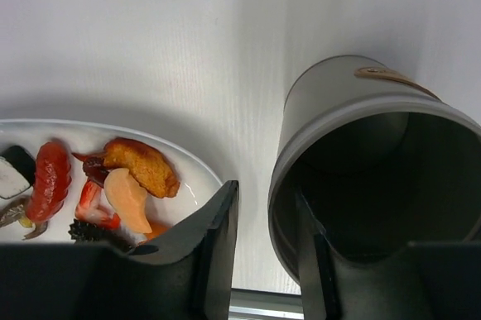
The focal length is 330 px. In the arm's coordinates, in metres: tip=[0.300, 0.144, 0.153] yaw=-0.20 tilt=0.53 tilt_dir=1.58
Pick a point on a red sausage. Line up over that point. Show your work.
Red sausage: pixel (52, 174)
Spot straight below the gripper: (285, 111)
Offset right in the image: about -0.212 m
Offset up in the image: about -0.057 m
Image right, in the arm's axes = (cos(yaw), sin(yaw)) = (cos(-0.20), sin(-0.20)) = (0.980, -0.199)
Image up, in the arm's axes = (-sin(yaw), cos(yaw)) = (0.199, 0.980)
Move = offset right * image right + offset up * image up = -0.212 * (0.980, -0.199) + (-0.057) * (0.199, 0.980) = (-0.219, -0.014) m
Target = tip + move = (0.300, 0.144) + (-0.219, -0.014) = (0.081, 0.130) m
Distance to move = sqrt((-0.219)^2 + (-0.014)^2) = 0.219 m
Already lined up (within 0.02 m)? 0.219 >= 0.02, so no
